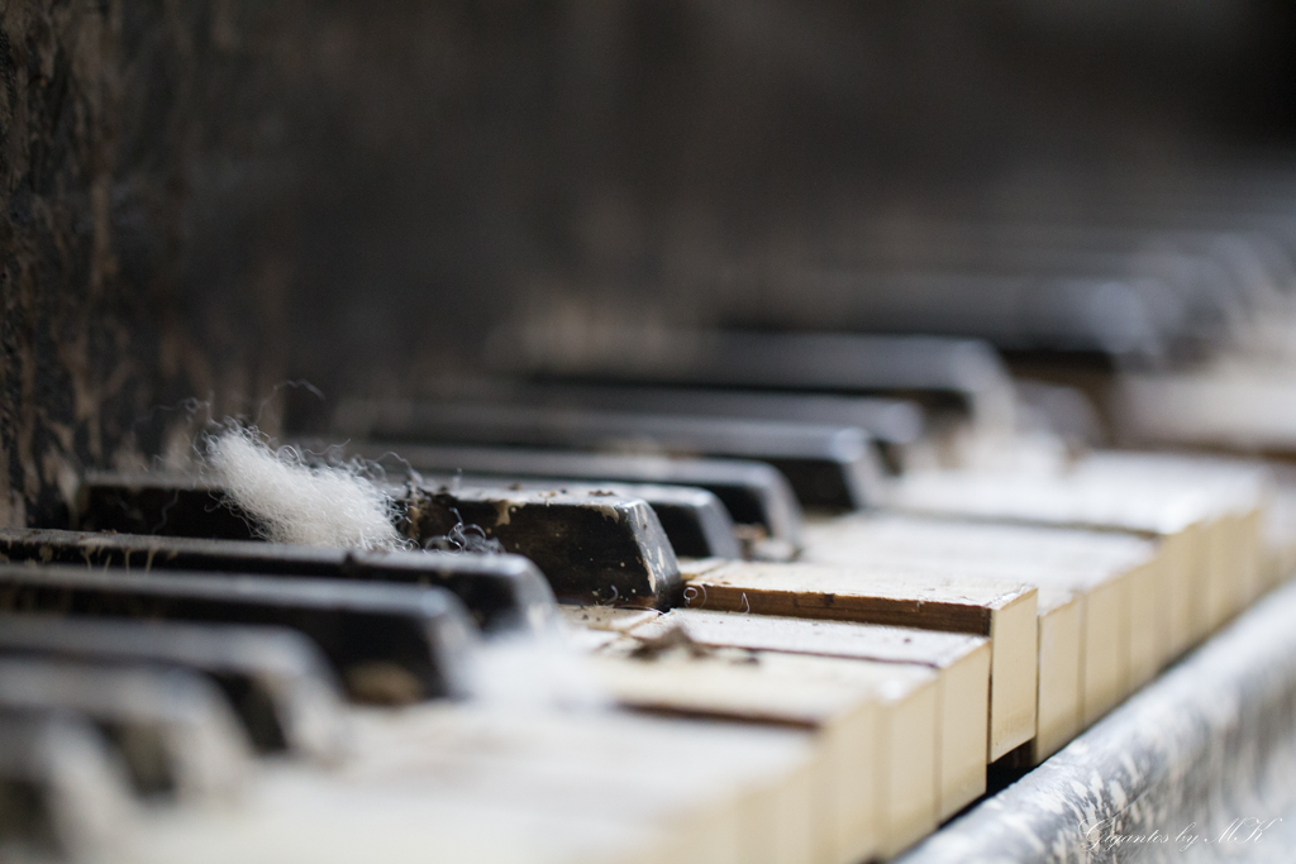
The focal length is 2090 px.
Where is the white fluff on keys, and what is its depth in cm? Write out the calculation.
Pixel: (301, 495)
Endpoints: (208, 450), (401, 539)
Apparent size = sqrt((401 - 208)**2 + (539 - 450)**2) = 213 px
True size ~ 2.5 cm
Distance from the camera = focal length * true size / apparent size = 2090 * 2.5 / 213 = 24.5 cm
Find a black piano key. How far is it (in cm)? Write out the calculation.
Pixel: (770, 442)
Endpoints: (349, 411), (878, 466)
Apparent size = sqrt((878 - 349)**2 + (466 - 411)**2) = 532 px
True size ~ 8.5 cm
Distance from the camera = focal length * true size / apparent size = 2090 * 8.5 / 532 = 33.4 cm
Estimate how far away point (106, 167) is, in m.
0.277
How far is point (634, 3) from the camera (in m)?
0.440
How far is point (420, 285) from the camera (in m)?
0.376
